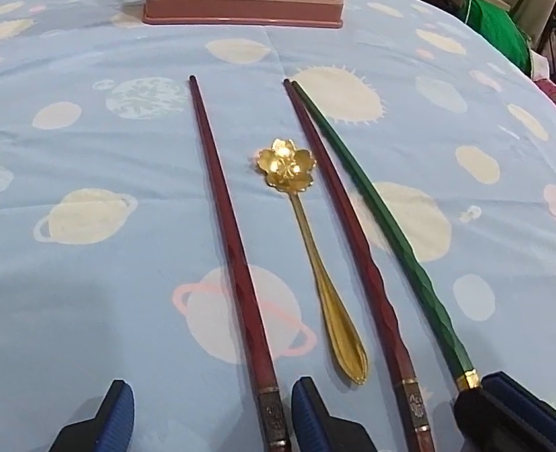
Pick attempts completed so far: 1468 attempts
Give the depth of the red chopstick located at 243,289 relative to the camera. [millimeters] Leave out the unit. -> 150
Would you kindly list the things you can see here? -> Chopsticks, a gold spoon, a patterned tablecloth, part of a reddish-brown object, green fabric, dark gripper parts.
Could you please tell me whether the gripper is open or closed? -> It appears open.
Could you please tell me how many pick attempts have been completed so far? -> So far, 1468 pick attempts have been completed.
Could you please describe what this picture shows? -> Two dark red chopsticks, a green chopstick and a gold spoon with a flower-shaped bowl lie on a light blue cloth patterned with planets, with dark gripper parts at the bottom edge.
